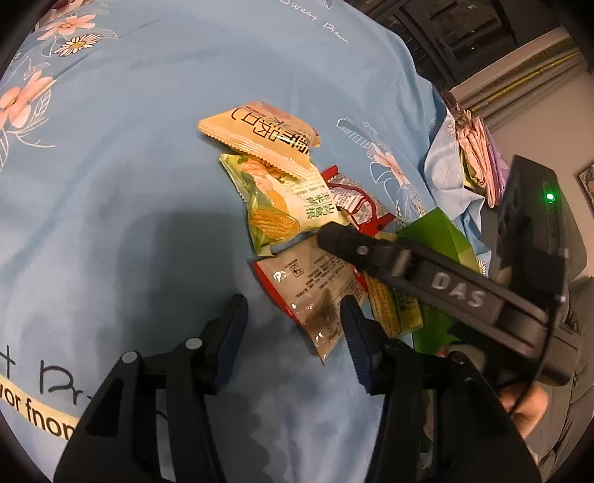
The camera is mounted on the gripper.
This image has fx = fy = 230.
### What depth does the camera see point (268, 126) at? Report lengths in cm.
13.8

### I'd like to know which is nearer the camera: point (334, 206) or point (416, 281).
point (416, 281)

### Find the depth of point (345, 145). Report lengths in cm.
29.3

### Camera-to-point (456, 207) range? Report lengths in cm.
55.0

